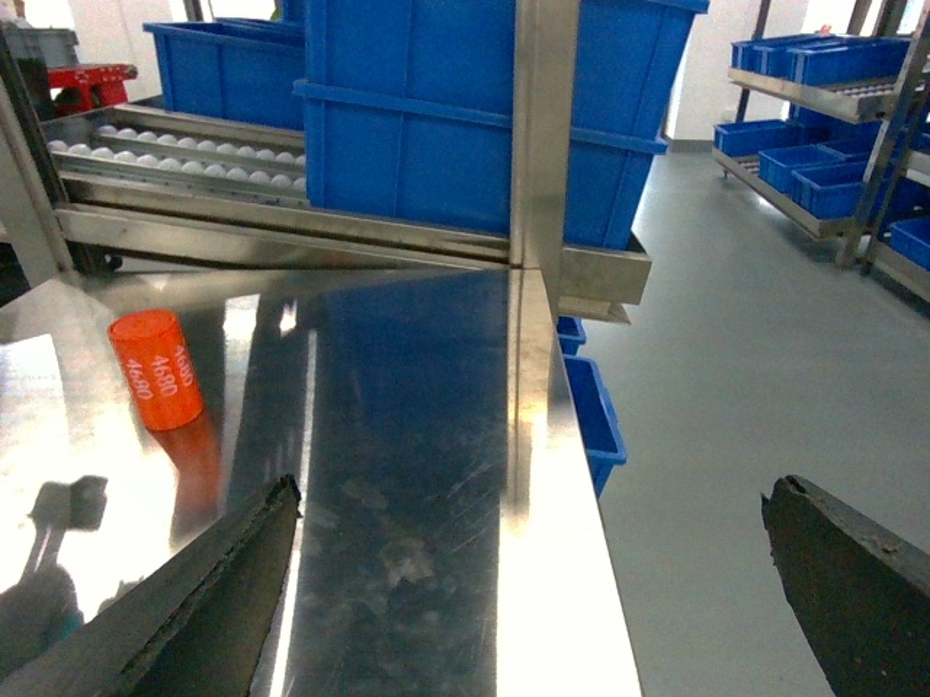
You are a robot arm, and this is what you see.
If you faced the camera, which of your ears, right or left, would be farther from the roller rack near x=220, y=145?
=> left
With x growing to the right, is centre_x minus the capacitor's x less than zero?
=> no
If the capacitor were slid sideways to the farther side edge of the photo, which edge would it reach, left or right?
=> right
